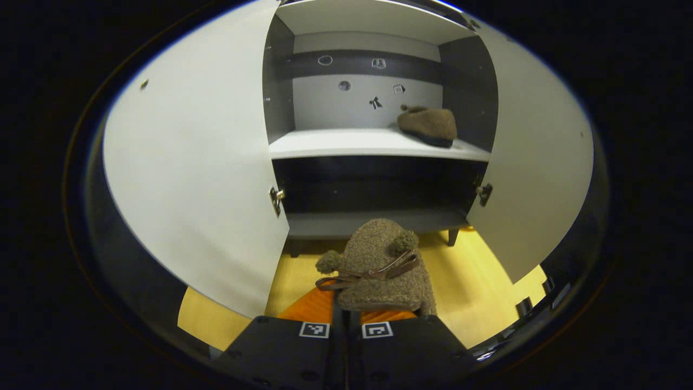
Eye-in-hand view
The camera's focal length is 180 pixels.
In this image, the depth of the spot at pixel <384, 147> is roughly 283 mm.
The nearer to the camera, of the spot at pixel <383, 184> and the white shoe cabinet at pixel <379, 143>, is the white shoe cabinet at pixel <379, 143>.
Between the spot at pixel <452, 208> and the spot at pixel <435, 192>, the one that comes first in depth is the spot at pixel <452, 208>.
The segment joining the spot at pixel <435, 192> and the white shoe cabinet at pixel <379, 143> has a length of 313 mm.
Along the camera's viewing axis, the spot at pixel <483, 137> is 305 mm out.
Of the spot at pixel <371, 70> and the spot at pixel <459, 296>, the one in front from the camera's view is the spot at pixel <459, 296>.
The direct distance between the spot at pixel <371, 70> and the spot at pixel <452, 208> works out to 535 mm.
